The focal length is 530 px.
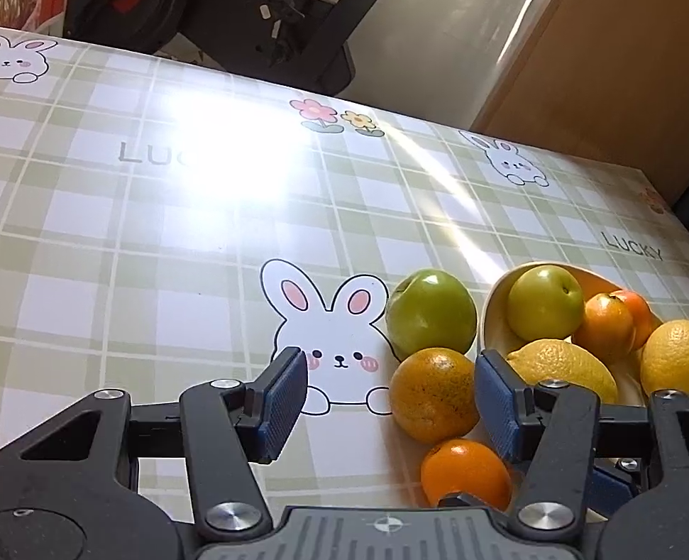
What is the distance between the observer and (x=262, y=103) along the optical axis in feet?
1.290

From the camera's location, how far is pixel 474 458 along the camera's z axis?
0.195 m

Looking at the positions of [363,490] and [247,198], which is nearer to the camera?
[363,490]

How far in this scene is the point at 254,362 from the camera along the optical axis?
0.772ft

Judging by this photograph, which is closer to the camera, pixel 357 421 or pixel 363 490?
pixel 363 490

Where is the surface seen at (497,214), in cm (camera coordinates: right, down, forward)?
(11.9, -5.0, 40.1)

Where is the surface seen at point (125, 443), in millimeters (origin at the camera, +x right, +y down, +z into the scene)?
(-37, 28, 81)

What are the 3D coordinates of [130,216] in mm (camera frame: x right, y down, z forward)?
(-114, -31, 265)

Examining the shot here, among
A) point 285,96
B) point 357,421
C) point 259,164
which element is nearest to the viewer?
point 357,421

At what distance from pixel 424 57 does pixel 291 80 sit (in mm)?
472

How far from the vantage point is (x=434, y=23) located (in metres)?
1.243

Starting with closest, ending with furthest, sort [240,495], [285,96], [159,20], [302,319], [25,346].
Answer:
[240,495], [25,346], [302,319], [285,96], [159,20]

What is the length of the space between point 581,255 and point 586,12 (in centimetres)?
34.1

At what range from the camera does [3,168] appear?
0.816 ft

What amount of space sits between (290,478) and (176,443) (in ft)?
0.387

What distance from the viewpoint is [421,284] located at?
249 mm

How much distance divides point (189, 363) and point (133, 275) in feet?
0.177

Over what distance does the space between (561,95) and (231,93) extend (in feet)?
1.444

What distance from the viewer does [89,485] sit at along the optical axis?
0.067 meters

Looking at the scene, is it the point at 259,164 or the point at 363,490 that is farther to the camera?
the point at 259,164

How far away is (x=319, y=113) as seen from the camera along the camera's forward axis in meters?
0.413

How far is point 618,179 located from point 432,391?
0.497 meters

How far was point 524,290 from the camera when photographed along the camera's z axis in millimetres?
285
